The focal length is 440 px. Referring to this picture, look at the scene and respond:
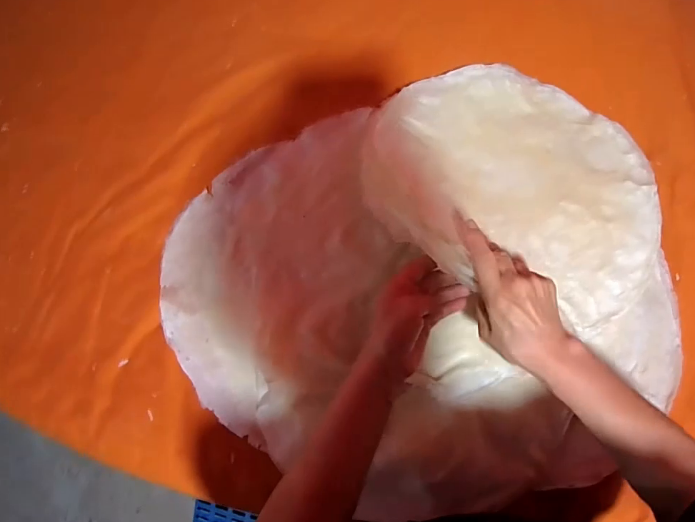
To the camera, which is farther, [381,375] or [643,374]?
[643,374]

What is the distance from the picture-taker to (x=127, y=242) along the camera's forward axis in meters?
0.494

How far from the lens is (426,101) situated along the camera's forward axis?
0.522m

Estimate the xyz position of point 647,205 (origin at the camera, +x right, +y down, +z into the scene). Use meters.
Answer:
(0.382, -0.072, 0.466)

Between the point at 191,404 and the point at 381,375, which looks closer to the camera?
the point at 381,375

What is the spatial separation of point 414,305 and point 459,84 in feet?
1.069

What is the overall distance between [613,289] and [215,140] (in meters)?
0.531

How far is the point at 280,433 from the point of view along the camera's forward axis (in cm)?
42.3

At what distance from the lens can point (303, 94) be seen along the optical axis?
571mm

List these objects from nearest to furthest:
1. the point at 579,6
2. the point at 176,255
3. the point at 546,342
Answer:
the point at 546,342
the point at 176,255
the point at 579,6

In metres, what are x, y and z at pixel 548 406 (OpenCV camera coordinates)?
(0.212, 0.161, 0.422)

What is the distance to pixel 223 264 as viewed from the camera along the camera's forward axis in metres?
0.477

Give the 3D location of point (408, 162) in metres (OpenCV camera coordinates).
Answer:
(0.063, -0.103, 0.447)

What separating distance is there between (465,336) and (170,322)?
325mm

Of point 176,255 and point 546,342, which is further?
point 176,255

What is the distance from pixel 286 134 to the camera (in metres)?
0.542

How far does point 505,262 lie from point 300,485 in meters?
0.264

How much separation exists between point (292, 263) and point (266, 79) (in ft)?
0.919

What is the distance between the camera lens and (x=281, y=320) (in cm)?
45.1

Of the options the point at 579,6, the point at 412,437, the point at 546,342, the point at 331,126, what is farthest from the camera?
the point at 579,6

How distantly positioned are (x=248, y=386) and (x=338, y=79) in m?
0.414

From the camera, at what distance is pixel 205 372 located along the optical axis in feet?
1.463

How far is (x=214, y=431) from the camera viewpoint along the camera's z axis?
42.6 cm
